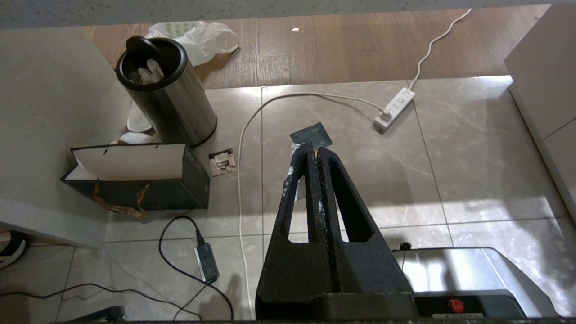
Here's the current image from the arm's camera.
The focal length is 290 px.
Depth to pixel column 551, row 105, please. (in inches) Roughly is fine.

Its depth is about 37 inches.

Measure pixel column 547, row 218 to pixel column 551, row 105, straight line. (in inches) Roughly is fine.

Approximately 15 inches.

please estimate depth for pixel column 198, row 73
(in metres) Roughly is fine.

The depth is 1.30 metres.

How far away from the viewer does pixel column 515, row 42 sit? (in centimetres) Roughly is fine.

That's 131 centimetres.

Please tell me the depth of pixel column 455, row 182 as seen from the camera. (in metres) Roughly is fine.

Approximately 1.02 metres.

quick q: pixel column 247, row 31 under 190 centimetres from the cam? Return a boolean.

true

